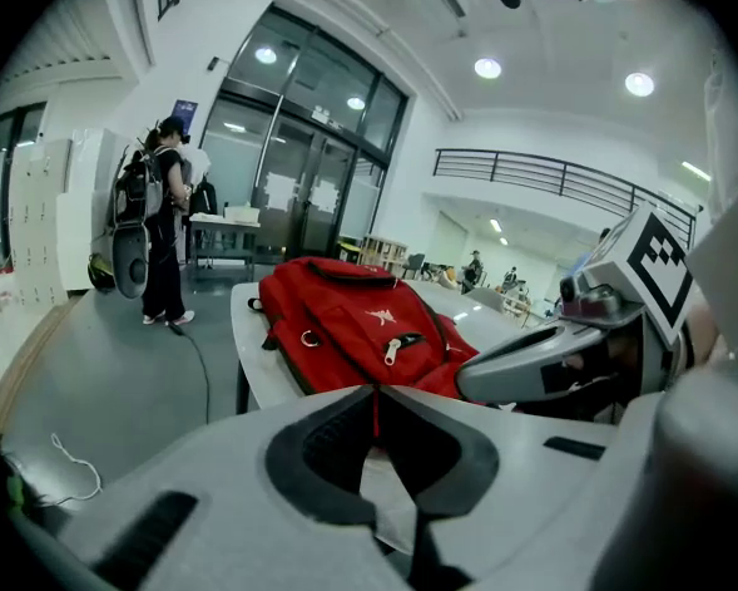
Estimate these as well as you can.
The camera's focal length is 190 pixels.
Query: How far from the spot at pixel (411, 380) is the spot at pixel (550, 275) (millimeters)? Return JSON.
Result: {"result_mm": 5667}
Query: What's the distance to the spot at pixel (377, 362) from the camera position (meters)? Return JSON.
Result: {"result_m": 0.251}
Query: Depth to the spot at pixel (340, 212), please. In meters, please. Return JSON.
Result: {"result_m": 3.448}
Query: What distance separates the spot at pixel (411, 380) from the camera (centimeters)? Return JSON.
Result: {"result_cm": 25.3}
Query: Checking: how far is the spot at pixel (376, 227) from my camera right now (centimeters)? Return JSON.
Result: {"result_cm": 400.0}
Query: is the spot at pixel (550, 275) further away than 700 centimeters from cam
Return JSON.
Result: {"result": false}
